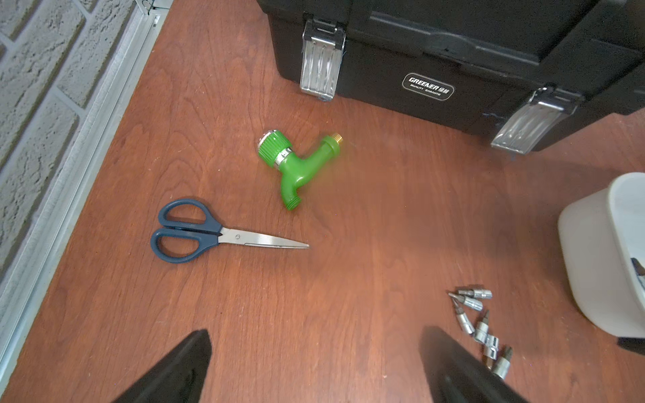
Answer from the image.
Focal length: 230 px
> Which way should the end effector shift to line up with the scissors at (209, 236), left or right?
left
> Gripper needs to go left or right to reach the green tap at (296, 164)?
left
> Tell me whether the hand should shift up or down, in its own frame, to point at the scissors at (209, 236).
down
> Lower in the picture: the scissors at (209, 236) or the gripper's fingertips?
the gripper's fingertips
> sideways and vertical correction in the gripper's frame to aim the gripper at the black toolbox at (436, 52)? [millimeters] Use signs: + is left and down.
(-121, -116)
